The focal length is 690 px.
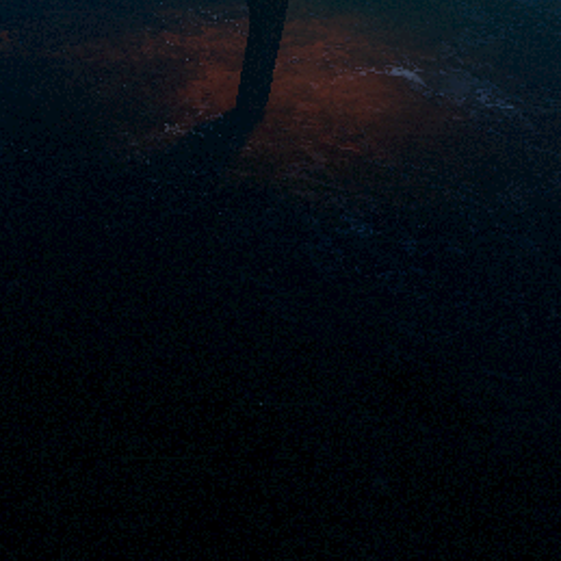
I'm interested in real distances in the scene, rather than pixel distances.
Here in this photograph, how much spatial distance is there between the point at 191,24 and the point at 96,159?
4572mm

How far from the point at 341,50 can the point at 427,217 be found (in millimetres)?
4629

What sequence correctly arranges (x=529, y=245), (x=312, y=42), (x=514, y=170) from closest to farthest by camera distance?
(x=529, y=245), (x=514, y=170), (x=312, y=42)

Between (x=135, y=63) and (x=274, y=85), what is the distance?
207 cm

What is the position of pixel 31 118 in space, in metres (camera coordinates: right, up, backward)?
(-3.20, 2.07, -8.58)

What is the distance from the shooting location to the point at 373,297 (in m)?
6.87

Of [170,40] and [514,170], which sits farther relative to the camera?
[170,40]

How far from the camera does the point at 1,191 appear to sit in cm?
725

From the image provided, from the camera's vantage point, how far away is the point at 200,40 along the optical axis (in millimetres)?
11271

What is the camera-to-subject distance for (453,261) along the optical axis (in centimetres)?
762

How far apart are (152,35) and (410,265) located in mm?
6203

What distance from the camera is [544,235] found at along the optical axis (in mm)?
8291

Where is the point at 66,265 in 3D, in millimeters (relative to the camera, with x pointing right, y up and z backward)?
(-2046, 151, -6319)

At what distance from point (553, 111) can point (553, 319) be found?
14.9ft

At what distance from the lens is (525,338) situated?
22.5 feet

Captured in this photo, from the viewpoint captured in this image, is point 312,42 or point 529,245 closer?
point 529,245

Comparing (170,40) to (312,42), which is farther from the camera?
(312,42)

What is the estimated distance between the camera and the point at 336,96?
10314mm

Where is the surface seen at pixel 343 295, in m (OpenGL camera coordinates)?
(0.53, -0.16, -6.81)

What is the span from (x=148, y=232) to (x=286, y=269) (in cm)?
141

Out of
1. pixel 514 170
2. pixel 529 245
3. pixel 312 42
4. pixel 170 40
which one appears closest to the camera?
pixel 529 245

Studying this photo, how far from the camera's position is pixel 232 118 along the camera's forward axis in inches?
373

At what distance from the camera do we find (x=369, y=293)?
693cm
